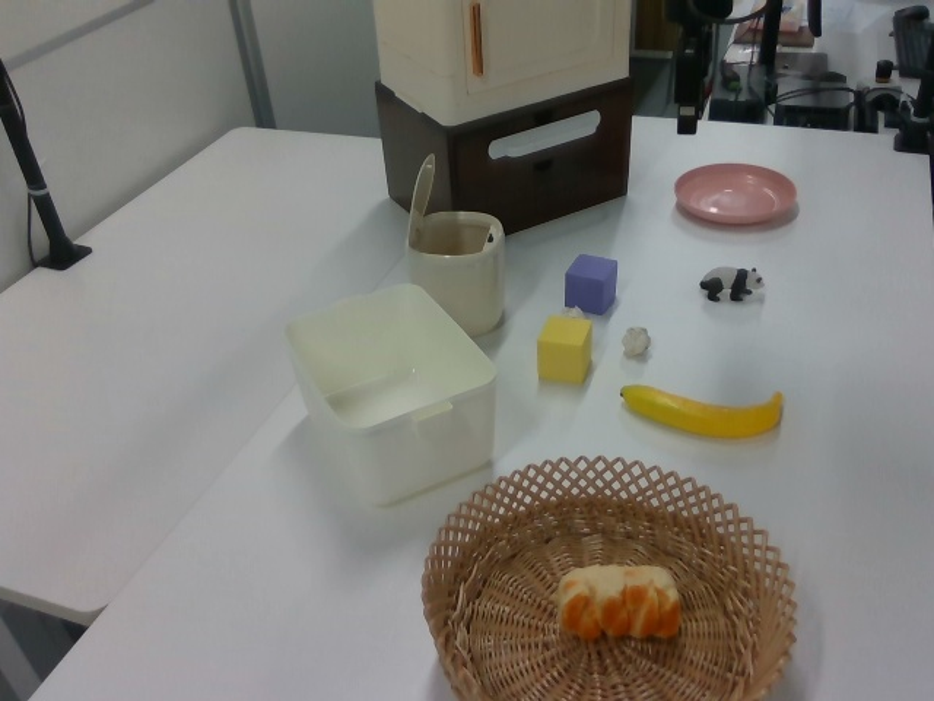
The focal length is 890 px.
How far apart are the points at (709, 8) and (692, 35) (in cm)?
3.2
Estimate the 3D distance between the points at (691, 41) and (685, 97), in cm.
5.7
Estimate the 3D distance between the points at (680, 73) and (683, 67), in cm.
0.7
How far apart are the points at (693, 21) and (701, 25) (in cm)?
0.9
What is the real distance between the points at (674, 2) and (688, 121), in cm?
12.9
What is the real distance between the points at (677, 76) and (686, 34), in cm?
4.6
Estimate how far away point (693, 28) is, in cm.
94.3
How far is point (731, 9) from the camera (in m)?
0.947
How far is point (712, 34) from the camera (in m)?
0.984
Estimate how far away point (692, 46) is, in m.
0.945
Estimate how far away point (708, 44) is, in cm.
96.6
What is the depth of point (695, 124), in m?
1.003
